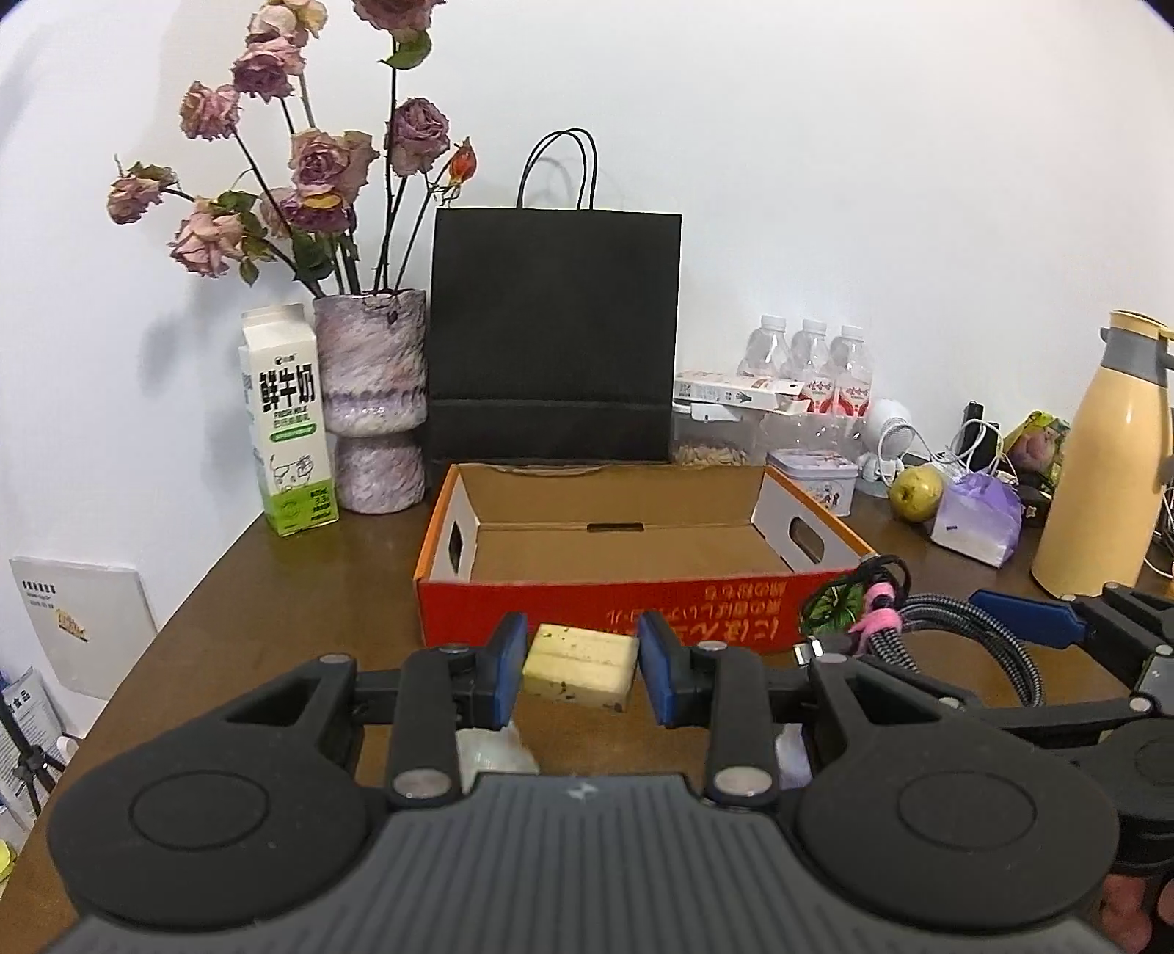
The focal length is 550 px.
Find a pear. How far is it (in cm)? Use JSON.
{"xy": [915, 492], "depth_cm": 58.1}
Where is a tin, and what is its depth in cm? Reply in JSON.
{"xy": [816, 475], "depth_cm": 59.9}
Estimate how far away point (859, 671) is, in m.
0.091
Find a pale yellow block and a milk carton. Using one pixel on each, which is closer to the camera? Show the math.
Pale yellow block: at (580, 671), depth: about 12.7 cm
Milk carton: at (289, 417), depth: about 49.0 cm
Comparison: 12.7 < 49.0
Answer: pale yellow block
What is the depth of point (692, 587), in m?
0.338
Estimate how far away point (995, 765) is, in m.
0.051
